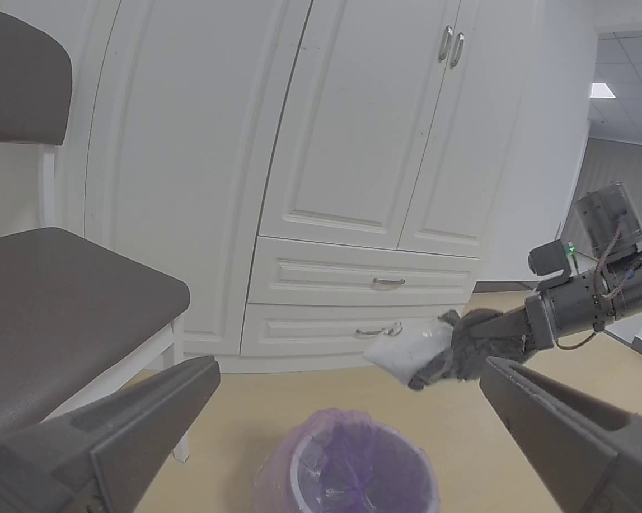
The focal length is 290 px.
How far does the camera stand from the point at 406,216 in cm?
79.2

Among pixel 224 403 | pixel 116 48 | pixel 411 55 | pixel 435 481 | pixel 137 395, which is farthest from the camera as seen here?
pixel 224 403

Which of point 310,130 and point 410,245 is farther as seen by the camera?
point 410,245

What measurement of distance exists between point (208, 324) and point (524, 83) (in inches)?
48.81

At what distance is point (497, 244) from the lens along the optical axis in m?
1.782

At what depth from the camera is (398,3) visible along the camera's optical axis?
1.763ft

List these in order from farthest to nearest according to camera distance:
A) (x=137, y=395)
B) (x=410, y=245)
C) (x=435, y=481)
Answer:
1. (x=410, y=245)
2. (x=435, y=481)
3. (x=137, y=395)

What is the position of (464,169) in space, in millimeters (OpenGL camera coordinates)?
(437, 258, -792)

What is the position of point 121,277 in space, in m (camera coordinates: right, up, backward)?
(-0.293, -0.037, -0.386)

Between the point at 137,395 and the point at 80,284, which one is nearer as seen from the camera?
the point at 137,395

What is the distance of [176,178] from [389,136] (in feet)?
1.696

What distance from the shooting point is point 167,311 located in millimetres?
360

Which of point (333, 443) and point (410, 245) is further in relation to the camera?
point (410, 245)

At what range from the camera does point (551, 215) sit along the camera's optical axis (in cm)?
188.2

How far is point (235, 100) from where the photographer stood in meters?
0.547

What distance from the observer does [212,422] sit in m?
0.666

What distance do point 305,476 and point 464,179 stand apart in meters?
0.842

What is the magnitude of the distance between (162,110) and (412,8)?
65.0cm

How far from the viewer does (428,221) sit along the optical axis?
32.33 inches

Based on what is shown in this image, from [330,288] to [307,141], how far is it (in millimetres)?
395

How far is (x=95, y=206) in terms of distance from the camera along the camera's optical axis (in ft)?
1.788

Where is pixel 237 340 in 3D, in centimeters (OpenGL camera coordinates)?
(-23.2, -23.3, -78.6)

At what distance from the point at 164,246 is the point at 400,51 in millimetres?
738
